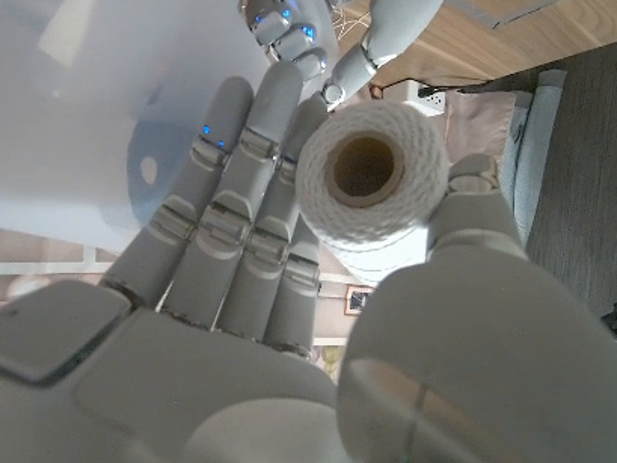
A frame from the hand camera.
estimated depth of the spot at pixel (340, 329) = 79.7 cm
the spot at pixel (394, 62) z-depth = 72.8 cm
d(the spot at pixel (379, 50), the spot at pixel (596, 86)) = 196.1 cm
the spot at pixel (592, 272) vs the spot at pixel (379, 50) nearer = The spot at pixel (379, 50)
